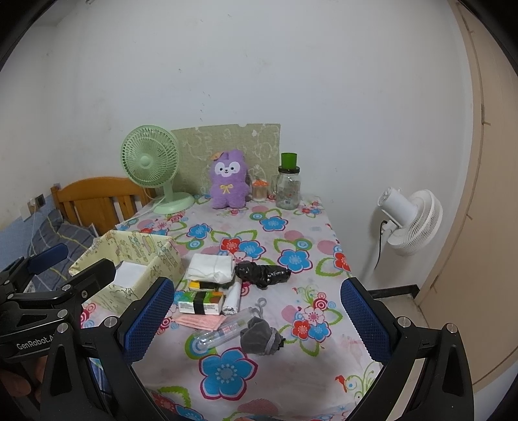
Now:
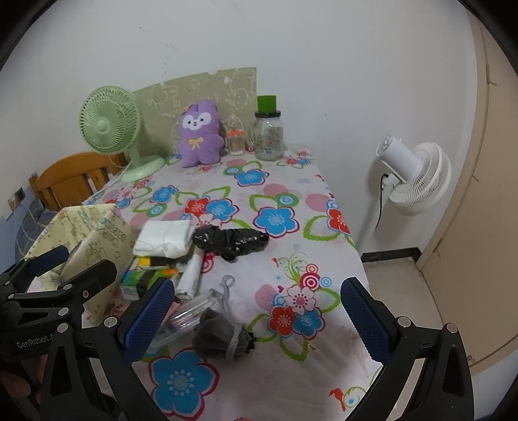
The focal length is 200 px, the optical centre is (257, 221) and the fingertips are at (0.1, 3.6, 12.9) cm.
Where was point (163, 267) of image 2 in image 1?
[210, 290]
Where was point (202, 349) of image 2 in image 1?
[250, 345]
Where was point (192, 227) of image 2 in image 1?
[233, 261]
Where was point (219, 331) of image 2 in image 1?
[263, 331]
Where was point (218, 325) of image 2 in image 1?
[262, 327]
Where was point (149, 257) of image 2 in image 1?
[199, 282]
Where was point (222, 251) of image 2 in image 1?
[257, 281]
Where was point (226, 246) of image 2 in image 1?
[260, 277]
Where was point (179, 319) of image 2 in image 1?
[228, 326]
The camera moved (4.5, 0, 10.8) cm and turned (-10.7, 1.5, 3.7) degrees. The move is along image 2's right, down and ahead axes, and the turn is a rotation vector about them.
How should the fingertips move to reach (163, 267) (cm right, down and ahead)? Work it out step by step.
Match in image 1: (210, 290)
Lens distortion: too large to triangulate
Estimated depth ≈ 25.3 cm
Right of the camera ≈ -13.2 cm
Down from the camera ≈ 6.5 cm
From the fingertips = (right, down, depth) - fingertips = (-13.2, 6.5, 25.3) - (0.1, 3.6, 12.9) = (-13.3, 2.9, 12.4) cm
Between the fingers? no
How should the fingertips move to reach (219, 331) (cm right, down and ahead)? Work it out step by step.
Match in image 1: (263, 331)
Lens distortion: large, but it mostly cancels out here
With the camera's turn undone = (263, 331) rotated by (10.7, -1.5, -3.7) degrees = (263, 286)
Shift in y = 286 - 331 = -45 px
Pixels from centre = 286 - 221 = 65 px
Depth = (focal length × move down - pixels from centre × move ahead) / shift = (200 × 0 - 65 × 10.8) / (-45) = (0 - 702) / (-45) = -702 / (-45) = 15.6 cm
Right of the camera ≈ -3.4 cm
Down from the camera ≈ 9.7 cm
From the fingertips = (right, down, depth) - fingertips = (-3.4, 9.7, 15.6) - (0.1, 3.6, 12.9) = (-3.5, 6.1, 2.7) cm
Between the fingers? no
